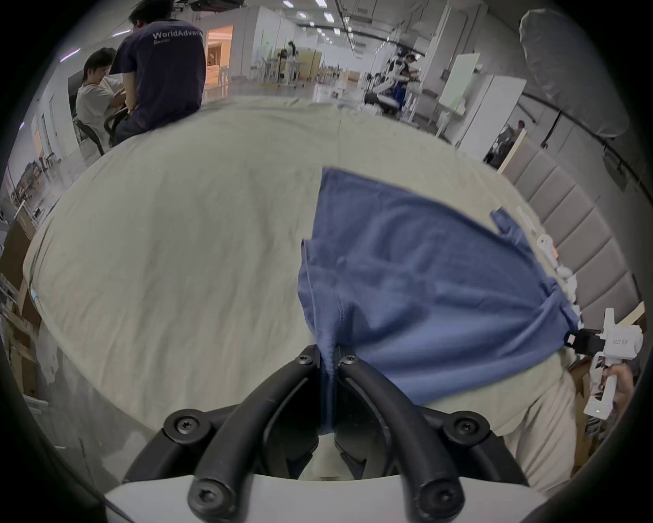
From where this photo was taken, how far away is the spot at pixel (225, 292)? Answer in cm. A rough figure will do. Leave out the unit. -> 17
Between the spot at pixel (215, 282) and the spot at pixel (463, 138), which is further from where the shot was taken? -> spot at pixel (463, 138)
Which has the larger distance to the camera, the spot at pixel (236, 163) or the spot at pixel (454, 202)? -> spot at pixel (454, 202)
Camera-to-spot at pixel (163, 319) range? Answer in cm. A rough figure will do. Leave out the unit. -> 14
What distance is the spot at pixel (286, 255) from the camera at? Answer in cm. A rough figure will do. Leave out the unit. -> 20
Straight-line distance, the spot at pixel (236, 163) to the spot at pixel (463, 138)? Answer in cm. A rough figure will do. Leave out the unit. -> 388
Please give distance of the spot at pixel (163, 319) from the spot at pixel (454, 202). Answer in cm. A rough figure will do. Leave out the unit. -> 54
